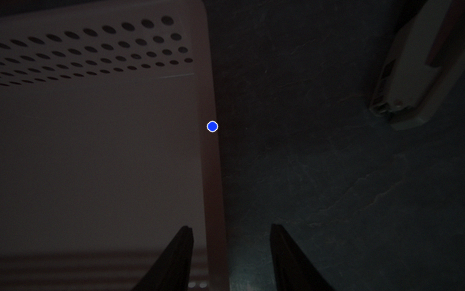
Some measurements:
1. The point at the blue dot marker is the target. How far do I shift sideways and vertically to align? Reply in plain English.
0.011 metres left and 0.054 metres up.
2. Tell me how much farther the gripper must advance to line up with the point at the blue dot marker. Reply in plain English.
0.025 metres forward.
